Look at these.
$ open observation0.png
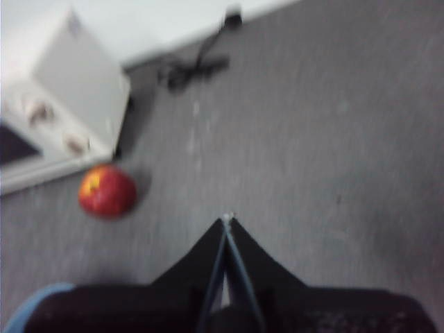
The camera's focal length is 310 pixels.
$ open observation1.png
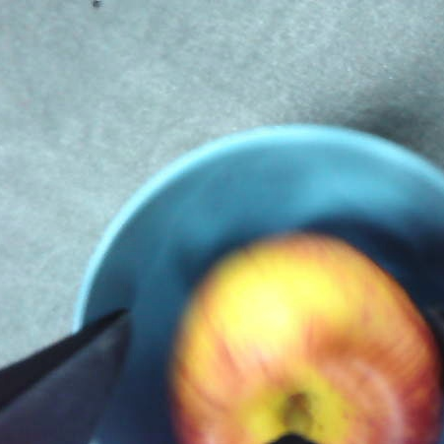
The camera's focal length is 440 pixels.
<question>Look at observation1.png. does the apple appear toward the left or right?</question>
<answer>Right.</answer>
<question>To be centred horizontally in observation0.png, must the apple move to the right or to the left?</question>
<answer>Right.</answer>
